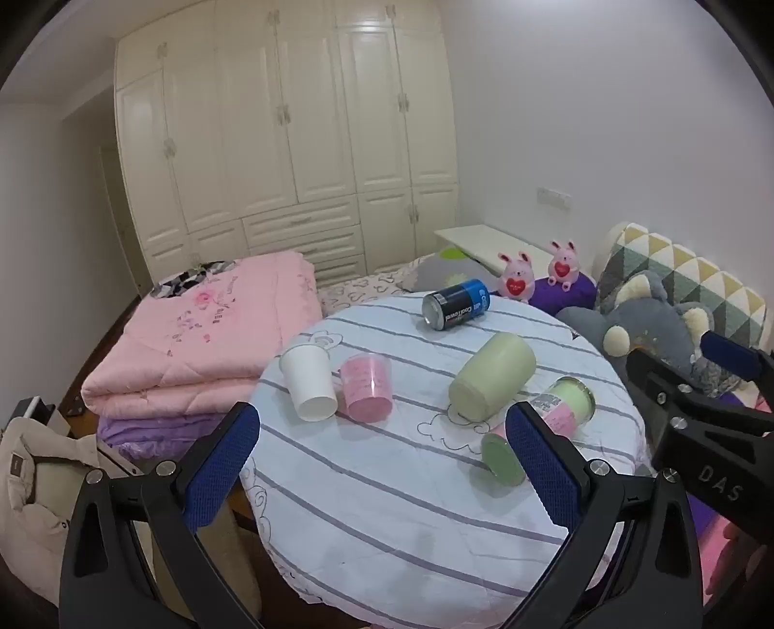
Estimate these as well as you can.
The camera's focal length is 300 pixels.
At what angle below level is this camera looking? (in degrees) 31
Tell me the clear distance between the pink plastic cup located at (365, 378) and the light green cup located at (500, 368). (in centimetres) 6.7
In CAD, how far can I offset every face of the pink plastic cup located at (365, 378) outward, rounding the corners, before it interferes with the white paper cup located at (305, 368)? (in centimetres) 1.0
